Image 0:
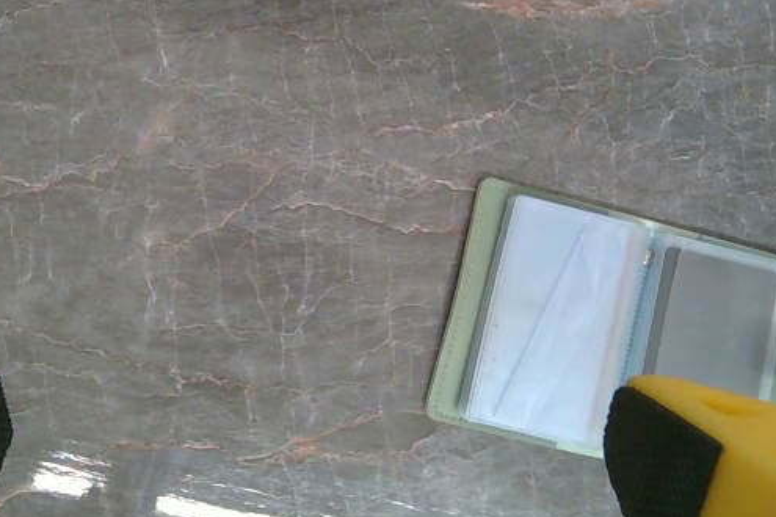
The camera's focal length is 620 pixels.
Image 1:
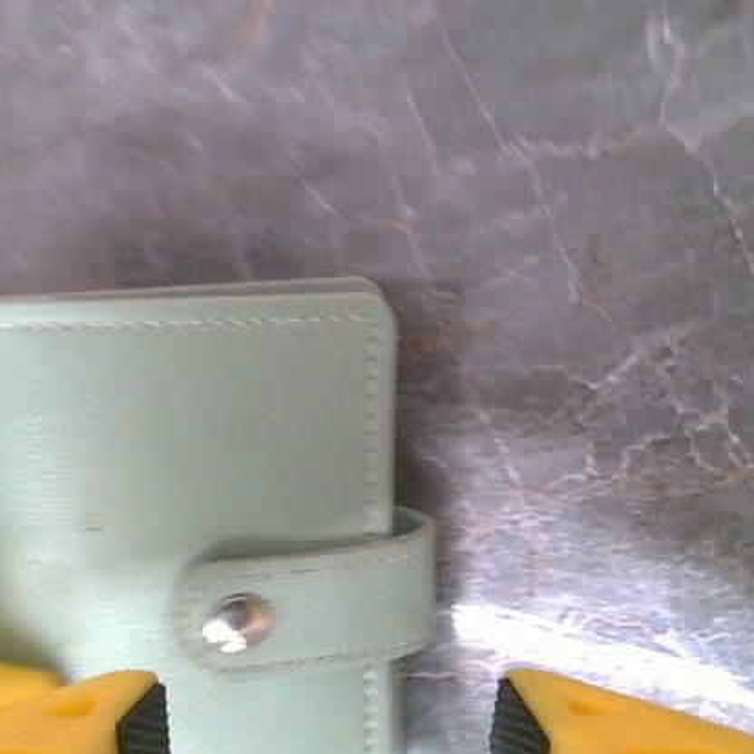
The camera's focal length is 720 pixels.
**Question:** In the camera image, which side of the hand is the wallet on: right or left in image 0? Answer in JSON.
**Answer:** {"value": "right"}

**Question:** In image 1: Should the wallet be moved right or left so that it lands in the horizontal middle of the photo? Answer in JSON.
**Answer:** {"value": "right"}

